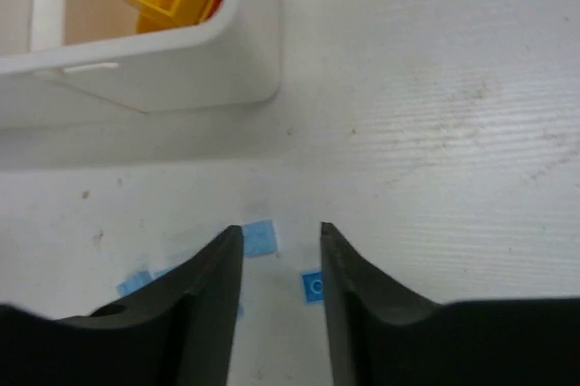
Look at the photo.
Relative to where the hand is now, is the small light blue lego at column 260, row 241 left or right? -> left
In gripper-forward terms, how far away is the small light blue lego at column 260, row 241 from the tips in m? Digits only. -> 0.023
